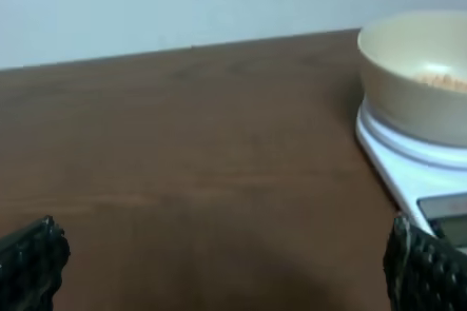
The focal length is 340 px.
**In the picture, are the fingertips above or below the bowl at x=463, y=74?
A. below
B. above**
A. below

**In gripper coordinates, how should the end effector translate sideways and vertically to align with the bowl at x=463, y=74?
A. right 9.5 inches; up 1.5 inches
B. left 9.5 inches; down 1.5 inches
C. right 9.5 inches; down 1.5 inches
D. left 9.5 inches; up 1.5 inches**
C. right 9.5 inches; down 1.5 inches

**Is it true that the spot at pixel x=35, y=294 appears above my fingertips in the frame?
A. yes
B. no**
B. no

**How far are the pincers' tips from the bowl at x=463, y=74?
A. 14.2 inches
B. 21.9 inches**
A. 14.2 inches

